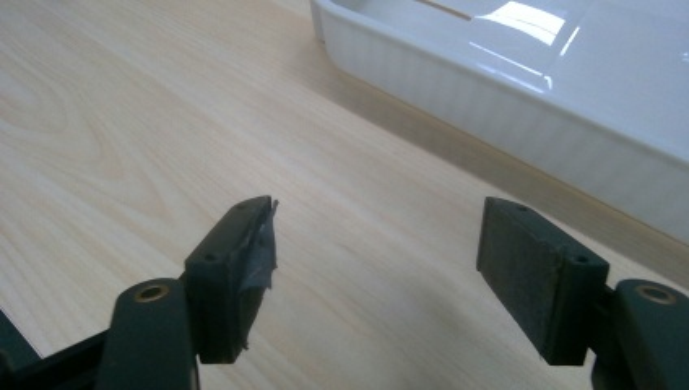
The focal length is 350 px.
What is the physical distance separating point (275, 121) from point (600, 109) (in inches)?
5.93

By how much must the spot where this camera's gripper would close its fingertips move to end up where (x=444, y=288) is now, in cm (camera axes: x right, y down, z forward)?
(2.8, 2.8, 1.8)

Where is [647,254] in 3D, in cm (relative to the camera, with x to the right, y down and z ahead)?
(11.4, 2.2, 13.1)

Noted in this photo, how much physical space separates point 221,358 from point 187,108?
143 millimetres

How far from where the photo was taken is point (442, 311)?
12.7cm

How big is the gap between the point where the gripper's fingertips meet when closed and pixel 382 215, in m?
0.033

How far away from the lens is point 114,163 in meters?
0.165

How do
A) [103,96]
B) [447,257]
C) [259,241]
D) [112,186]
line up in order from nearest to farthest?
[259,241]
[447,257]
[112,186]
[103,96]

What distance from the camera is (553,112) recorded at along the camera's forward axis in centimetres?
12.2

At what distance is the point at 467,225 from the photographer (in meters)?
0.141

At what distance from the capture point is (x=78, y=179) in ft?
0.534

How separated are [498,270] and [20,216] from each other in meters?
0.195

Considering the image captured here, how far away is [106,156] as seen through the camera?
0.167 meters

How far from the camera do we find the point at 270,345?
126 mm

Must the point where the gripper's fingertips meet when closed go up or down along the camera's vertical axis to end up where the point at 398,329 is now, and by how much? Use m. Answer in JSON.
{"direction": "down", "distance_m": 0.041}

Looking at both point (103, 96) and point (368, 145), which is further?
point (103, 96)

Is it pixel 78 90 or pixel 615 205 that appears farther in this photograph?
pixel 78 90

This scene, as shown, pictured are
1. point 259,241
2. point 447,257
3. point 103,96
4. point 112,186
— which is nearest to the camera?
point 259,241

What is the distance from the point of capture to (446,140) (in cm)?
15.8

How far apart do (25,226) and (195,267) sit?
0.472ft

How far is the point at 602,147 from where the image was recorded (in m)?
0.121

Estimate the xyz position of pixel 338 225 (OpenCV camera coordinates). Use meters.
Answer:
(-0.002, 0.012, 0.144)

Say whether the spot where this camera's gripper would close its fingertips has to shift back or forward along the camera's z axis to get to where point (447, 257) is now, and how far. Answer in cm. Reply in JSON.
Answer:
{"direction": "forward", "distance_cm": 2.3}

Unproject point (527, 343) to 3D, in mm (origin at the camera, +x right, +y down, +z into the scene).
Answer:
(63, 51, 121)

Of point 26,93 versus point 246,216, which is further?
point 26,93

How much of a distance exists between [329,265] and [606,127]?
0.106 metres

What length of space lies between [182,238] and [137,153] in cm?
5.3
